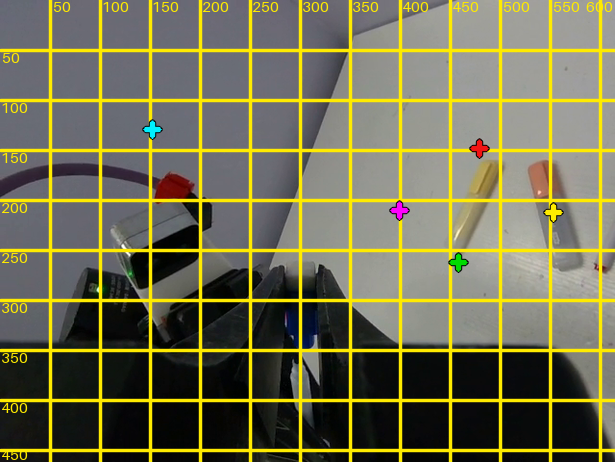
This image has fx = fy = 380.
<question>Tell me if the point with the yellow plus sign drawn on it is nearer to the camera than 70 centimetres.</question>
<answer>Yes</answer>
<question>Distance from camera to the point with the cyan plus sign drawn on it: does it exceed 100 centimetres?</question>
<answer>No</answer>
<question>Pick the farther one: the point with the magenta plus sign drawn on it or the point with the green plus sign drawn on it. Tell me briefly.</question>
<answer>The point with the magenta plus sign drawn on it lies farther out.</answer>
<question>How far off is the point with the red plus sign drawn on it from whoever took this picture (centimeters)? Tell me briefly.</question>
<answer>48.5 centimetres, roughly.</answer>
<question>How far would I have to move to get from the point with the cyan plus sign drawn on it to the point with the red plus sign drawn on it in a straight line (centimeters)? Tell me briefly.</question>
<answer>Estimated: 57.1 centimetres.</answer>
